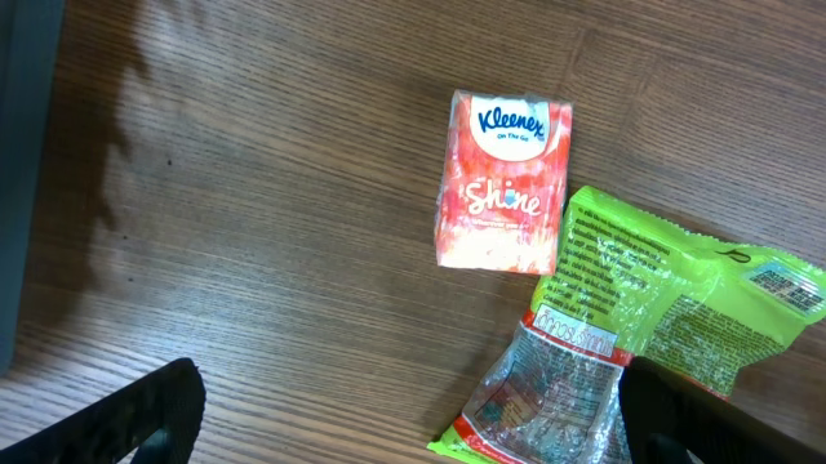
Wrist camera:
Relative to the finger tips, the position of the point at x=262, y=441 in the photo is lower.
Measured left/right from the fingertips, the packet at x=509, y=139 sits 4 centimetres right.
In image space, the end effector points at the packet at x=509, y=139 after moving up.
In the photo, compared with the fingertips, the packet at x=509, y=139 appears higher.
